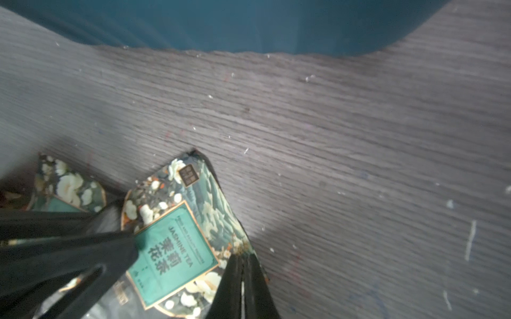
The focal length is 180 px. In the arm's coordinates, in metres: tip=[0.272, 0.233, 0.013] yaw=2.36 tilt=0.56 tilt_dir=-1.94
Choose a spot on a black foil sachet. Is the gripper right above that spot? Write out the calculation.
Black foil sachet: pixel (171, 248)
Going straight down, the gripper lands at: (249, 261)
Gap right in the image: about -0.042 m
Gap up in the image: about 0.004 m
Image right, in the arm's axes = (cos(yaw), sin(yaw)) = (cos(2.36), sin(2.36)) = (-0.710, 0.704)
Image up, in the arm's axes = (-sin(yaw), cos(yaw)) = (-0.704, -0.710)
Move = gap right * image right + gap up * image up = -0.042 * (-0.710, 0.704) + 0.004 * (-0.704, -0.710) = (0.027, -0.032) m
Target = tip + move = (0.272, 0.233) + (0.027, -0.032) = (0.299, 0.201) m
Distance to move = sqrt(0.027^2 + (-0.032)^2) = 0.042 m
Lined up (within 0.02 m)? 0.042 >= 0.02, so no
